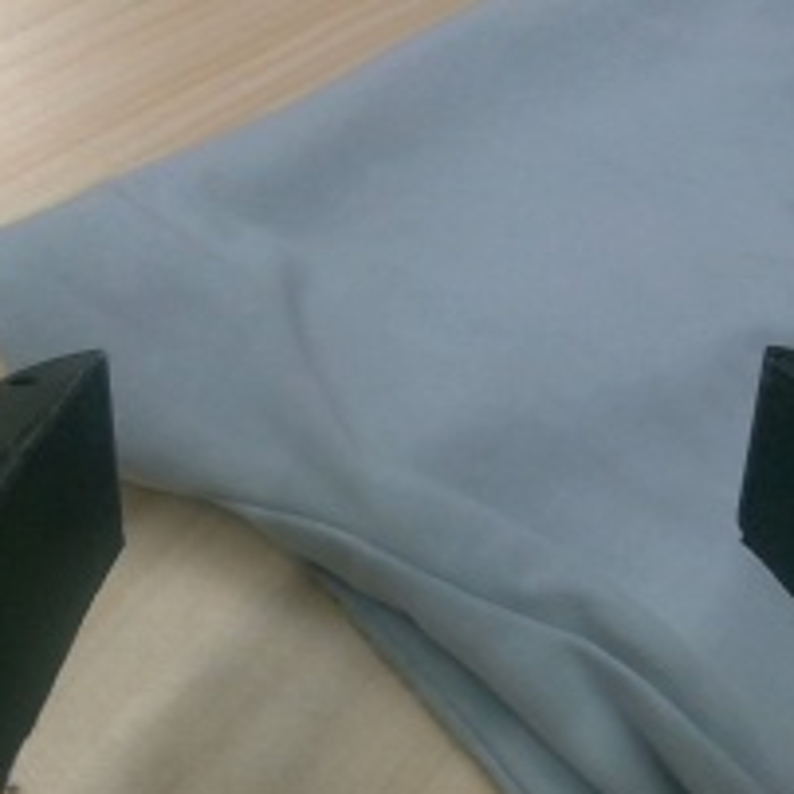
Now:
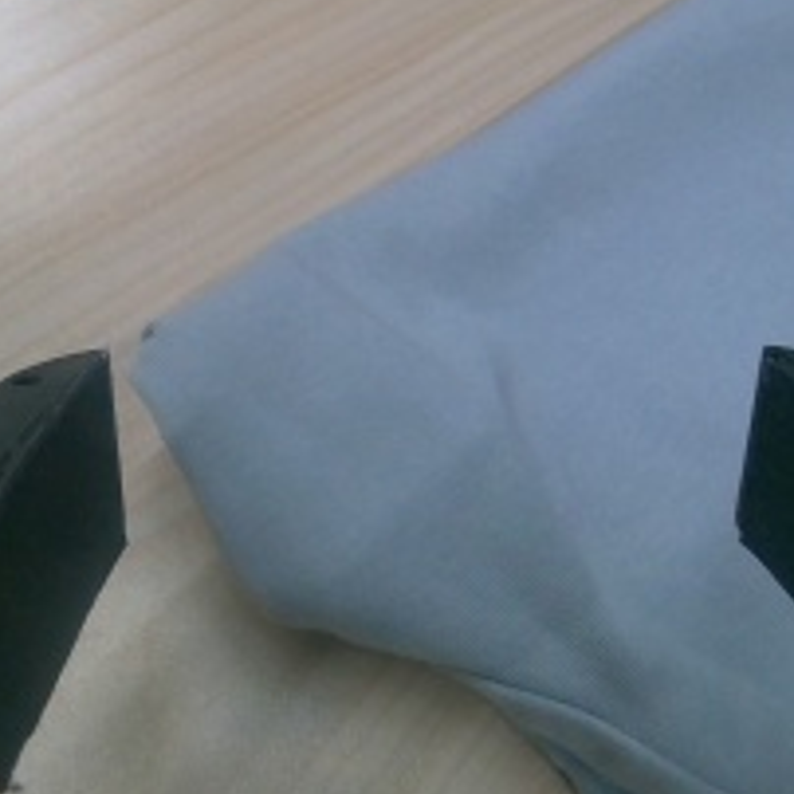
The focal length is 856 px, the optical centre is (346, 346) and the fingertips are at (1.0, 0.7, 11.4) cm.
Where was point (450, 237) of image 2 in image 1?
[260, 175]
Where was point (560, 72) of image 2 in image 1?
[390, 51]
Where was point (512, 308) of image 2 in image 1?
[316, 233]
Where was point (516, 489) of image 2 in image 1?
[290, 356]
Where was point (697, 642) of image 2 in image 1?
[438, 473]
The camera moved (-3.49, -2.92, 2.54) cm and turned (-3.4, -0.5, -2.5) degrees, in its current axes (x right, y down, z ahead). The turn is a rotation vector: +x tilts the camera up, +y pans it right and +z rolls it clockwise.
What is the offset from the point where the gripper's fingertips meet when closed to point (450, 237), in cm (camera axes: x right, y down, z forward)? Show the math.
Match in image 1: (260, 175)
Lens distortion: small
Corrected for the turn = (260, 175) rotated by (3.4, 0.5, 2.5) degrees = (275, 118)
Disparity in x = 275 - 450 = -175 px
Pixels from centre = 275 - 346 = -71 px
Depth = (focal length * move right - pixels from centre * move ahead) / disparity = (856 * (-3.49) - (-71) * 2.54) / (-175) = (-2987.44 - (-180.34)) / (-175) = -2807.1 / (-175) = 16.0 cm
Right of the camera = (x - centre x) * depth / focal length = (450 - 346) * 16.0 / 856 = 1.9 cm
Down from the camera = (y - centre y) * depth / focal length = (237 - 346) * 16.0 / 856 = -2.0 cm
Offset = (right, down, depth) - fingertips = (1.9, -2.0, 16.0) - (1.0, 0.7, 11.4) = (0.9, -2.7, 4.6) cm
If I closed now, would that point be between the fingertips? no
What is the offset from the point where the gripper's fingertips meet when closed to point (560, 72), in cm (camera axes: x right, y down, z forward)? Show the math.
Match in image 1: (390, 51)
Lens distortion: small
Corrected for the turn = (390, 51) rotated by (3.4, 0.5, 2.5) degrees = (413, -5)
Disparity in x = 413 - 560 = -147 px
Pixels from centre = 413 - 346 = 67 px
Depth = (focal length * move right - pixels from centre * move ahead) / disparity = (856 * (-3.49) - 67 * 2.54) / (-147) = (-2987.44 - 170.18) / (-147) = -3157.62 / (-147) = 21.5 cm
Right of the camera = (x - centre x) * depth / focal length = (560 - 346) * 21.5 / 856 = 5.4 cm
Down from the camera = (y - centre y) * depth / focal length = (72 - 346) * 21.5 / 856 = -6.9 cm
Offset = (right, down, depth) - fingertips = (5.4, -6.9, 21.5) - (1.0, 0.7, 11.4) = (4.4, -7.6, 10.1) cm
If I closed now, would that point be between the fingertips? no
